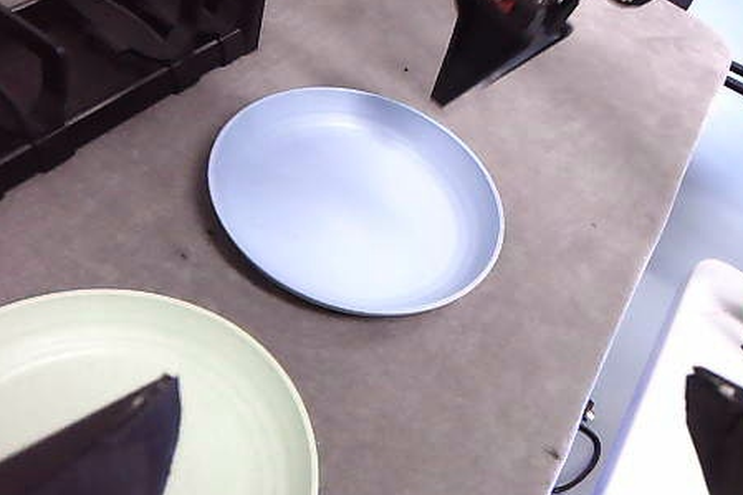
The straight-line distance between the gripper tips and the green plate at (232, 459) is 27.8 centimeters.
